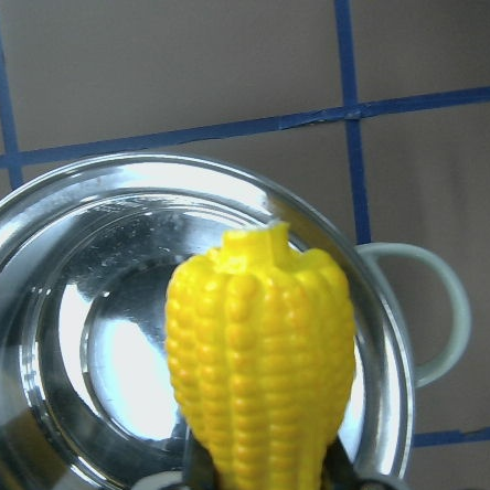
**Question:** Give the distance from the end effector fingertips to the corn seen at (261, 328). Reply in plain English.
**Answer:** 2.3 inches from the fingertips.

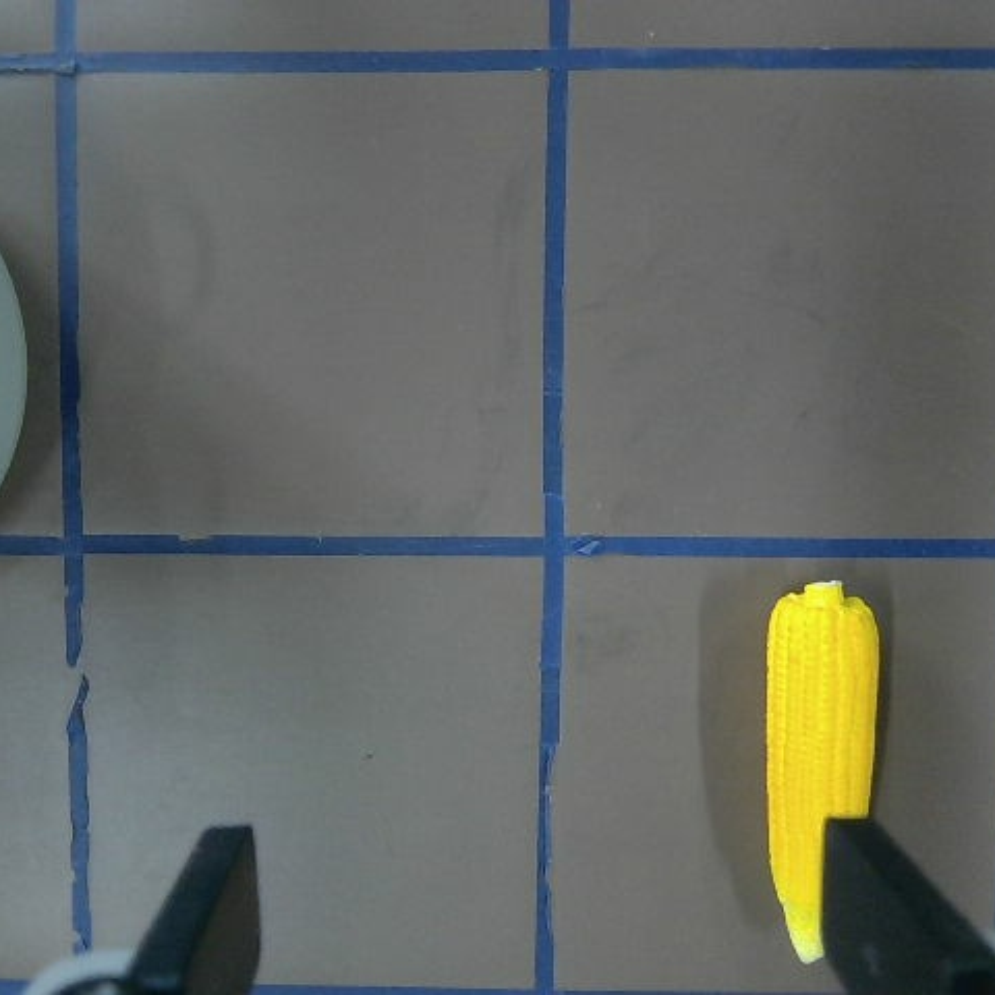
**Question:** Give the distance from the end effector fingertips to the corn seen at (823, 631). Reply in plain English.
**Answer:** 12.7 inches from the fingertips.

